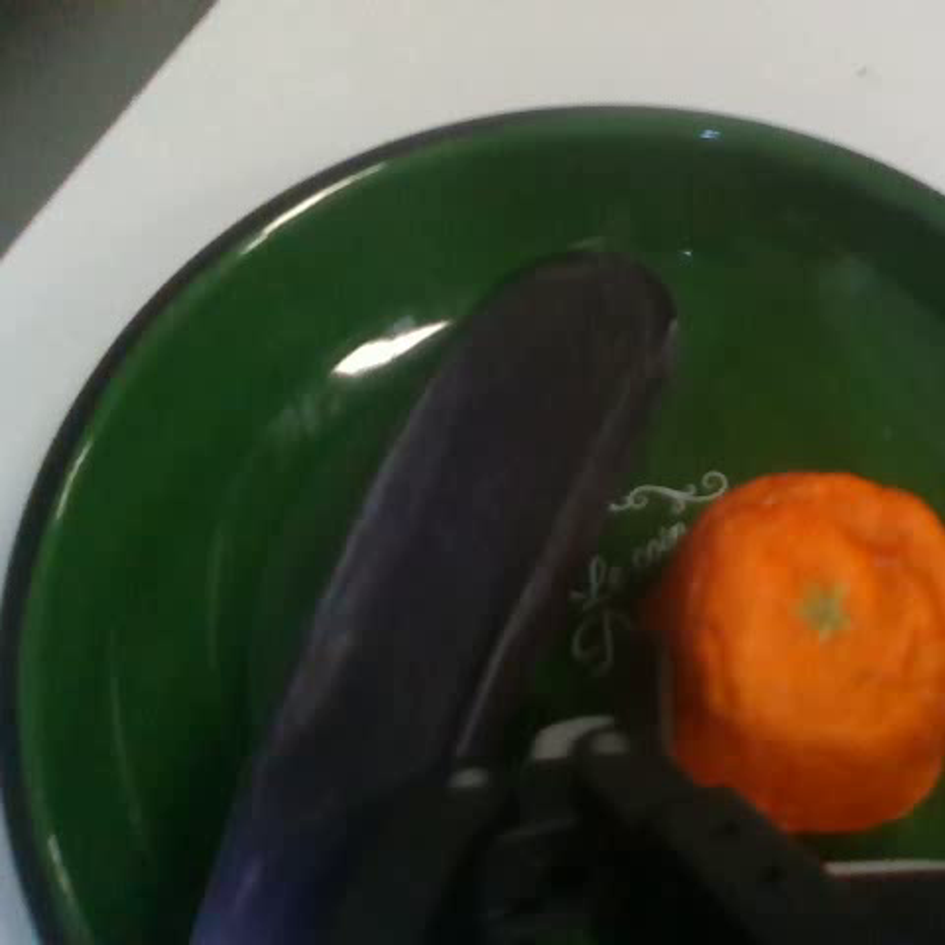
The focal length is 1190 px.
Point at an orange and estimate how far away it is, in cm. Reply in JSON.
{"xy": [808, 609], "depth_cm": 17.6}
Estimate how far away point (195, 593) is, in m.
0.227
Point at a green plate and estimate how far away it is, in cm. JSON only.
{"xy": [873, 335], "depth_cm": 26.9}
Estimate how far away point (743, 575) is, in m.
0.178
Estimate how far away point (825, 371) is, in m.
0.268
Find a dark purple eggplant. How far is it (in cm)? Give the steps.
Pixel: (475, 530)
Opposite edges: (337, 569), (536, 657)
Size in the image = sqrt((536 - 337)**2 + (657 - 569)**2) = 218 px
True size ~ 3.3 cm
Depth = focal length * true size / size in the image = 1190 * 3.3 / 218 = 18.0 cm
